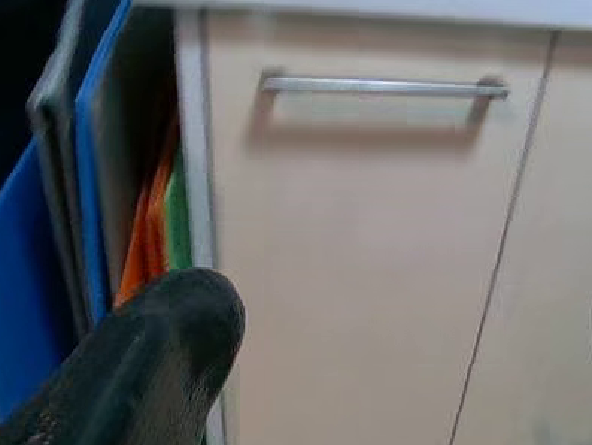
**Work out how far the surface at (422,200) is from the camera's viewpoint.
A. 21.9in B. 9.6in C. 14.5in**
A

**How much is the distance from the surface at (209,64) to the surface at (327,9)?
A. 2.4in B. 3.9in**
B

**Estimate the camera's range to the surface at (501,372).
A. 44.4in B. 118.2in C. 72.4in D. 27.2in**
D

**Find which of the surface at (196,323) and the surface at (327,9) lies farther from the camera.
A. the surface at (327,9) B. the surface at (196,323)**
A

